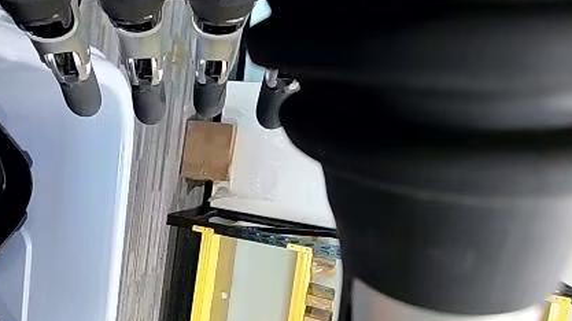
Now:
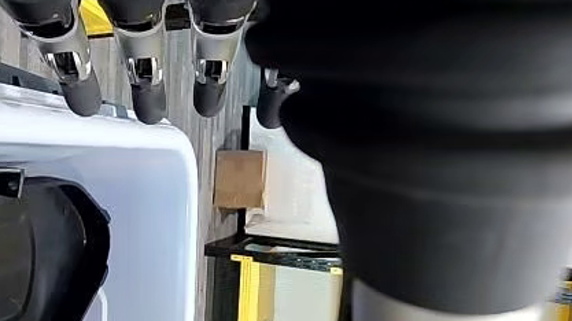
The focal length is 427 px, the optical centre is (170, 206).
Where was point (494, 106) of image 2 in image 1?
on the gripper
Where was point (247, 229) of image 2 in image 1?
[212, 202]
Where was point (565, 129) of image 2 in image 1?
on the gripper
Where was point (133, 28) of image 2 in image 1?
on the gripper
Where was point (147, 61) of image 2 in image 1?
on the gripper
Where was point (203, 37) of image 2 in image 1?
on the gripper
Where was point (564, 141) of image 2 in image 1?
on the gripper
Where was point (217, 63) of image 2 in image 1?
on the gripper
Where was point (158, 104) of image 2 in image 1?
on the gripper
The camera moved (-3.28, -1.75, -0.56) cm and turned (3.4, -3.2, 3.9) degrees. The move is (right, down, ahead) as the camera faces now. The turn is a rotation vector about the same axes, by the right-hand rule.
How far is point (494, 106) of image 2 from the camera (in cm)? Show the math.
Match in image 1: it moves with the camera, so can't triangulate
Estimated depth ≈ 4.4 cm
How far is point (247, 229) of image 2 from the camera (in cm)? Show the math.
Match in image 1: (212, 202)
Lens distortion: small
With the camera's turn undone = (212, 202) rotated by (-3.4, 3.2, -3.9) degrees = (237, 224)
Disparity in x = 237 - 247 = -10 px
Pixels from centre = 237 - 170 = 67 px
Depth = (focal length × move right - pixels from centre × move ahead) / disparity = (427 × (-3.28) - 67 × (-0.56)) / (-10) = (-1400.56 - (-37.52)) / (-10) = -1363.04 / (-10) = 136.3 cm
